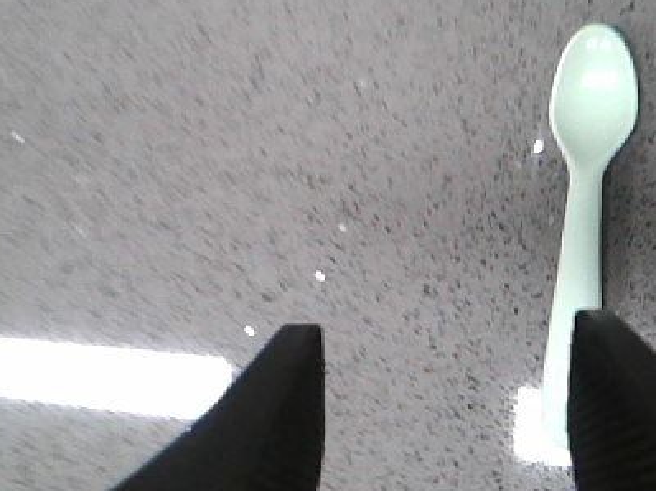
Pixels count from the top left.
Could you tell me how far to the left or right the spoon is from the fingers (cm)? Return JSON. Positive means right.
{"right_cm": 6.2}
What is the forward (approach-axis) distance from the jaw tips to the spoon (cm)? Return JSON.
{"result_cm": 19.6}
